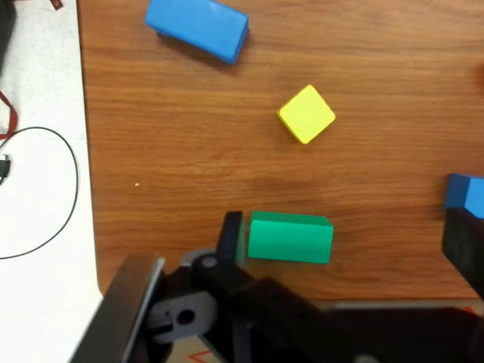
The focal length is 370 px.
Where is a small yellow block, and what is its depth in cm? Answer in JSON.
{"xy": [307, 115], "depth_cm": 24.6}
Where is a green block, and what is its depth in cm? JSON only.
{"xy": [288, 238], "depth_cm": 25.0}
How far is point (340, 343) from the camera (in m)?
0.073
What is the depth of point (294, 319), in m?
0.083
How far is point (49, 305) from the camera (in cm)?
107.5
